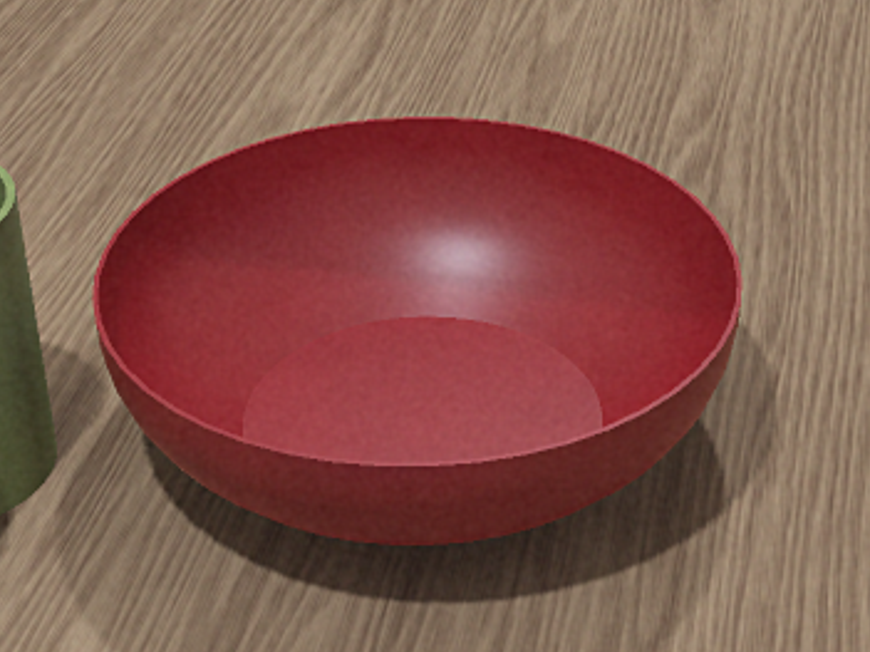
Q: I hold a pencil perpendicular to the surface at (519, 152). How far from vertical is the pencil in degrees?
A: 84 degrees
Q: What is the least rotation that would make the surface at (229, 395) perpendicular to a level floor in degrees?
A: 58 degrees
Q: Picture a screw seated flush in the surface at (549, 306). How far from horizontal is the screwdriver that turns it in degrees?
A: 57 degrees
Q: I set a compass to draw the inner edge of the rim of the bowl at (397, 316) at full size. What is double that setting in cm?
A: 22.7 cm
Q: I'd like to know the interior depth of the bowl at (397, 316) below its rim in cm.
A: 6.7 cm
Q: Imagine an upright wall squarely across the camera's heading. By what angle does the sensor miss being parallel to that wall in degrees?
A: 34 degrees
